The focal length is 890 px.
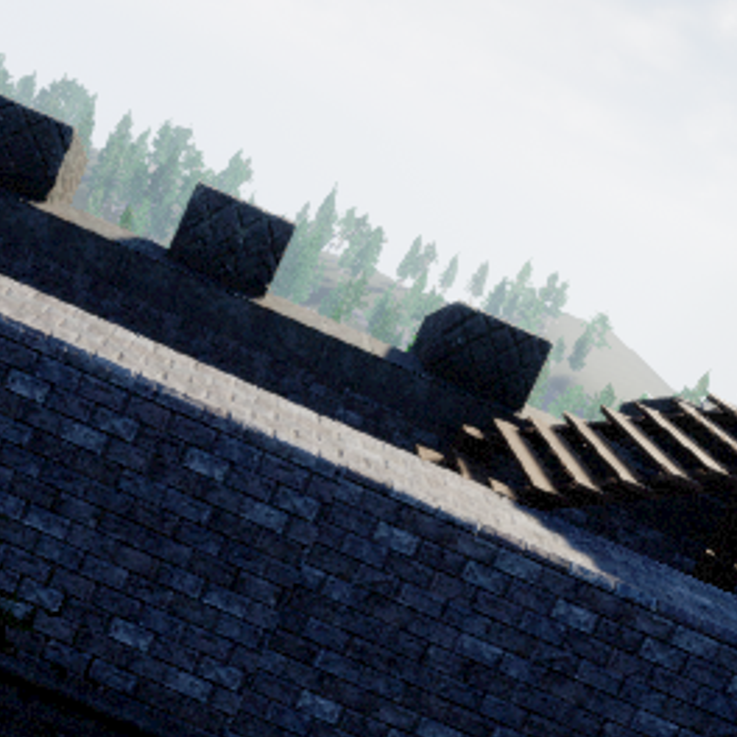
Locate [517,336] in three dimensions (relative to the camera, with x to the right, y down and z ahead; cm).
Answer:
(183, -50, 1161)

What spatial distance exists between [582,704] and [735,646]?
1288 mm

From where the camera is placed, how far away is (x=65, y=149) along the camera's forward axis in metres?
10.6

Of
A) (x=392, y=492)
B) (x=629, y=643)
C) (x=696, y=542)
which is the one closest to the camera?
(x=392, y=492)

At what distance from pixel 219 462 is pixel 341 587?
54.9 inches

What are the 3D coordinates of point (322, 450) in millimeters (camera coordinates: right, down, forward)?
(-395, 585, 7409)

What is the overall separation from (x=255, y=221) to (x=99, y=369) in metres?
4.45

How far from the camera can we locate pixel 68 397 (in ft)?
23.1

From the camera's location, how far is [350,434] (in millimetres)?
8116

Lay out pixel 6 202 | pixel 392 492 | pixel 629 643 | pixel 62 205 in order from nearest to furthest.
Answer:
pixel 392 492 → pixel 629 643 → pixel 6 202 → pixel 62 205

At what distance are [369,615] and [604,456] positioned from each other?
2801mm

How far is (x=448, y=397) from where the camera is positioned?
11.5m

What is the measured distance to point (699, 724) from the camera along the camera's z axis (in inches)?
320

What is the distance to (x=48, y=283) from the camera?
10.7 m

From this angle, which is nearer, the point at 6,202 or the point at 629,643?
the point at 629,643

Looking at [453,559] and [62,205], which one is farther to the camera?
[62,205]

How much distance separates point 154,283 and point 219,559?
14.4 ft

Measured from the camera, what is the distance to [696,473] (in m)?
8.72

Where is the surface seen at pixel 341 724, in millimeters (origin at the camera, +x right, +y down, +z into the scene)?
(-263, 2698, 7942)

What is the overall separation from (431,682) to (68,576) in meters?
2.99

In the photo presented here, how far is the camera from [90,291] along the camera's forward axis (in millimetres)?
10794

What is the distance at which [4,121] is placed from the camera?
10.4m

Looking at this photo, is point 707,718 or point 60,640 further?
point 707,718
